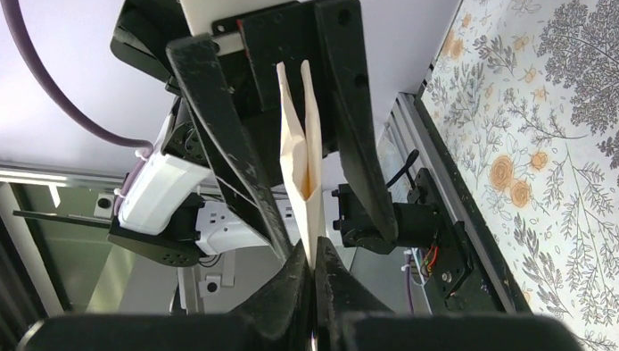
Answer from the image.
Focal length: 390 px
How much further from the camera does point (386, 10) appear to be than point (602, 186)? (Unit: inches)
13.6

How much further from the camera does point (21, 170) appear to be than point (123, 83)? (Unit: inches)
4.8

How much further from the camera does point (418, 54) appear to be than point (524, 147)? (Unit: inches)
12.2

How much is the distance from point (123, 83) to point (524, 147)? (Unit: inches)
25.3

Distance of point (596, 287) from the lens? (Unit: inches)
11.6

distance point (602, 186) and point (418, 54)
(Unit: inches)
18.3

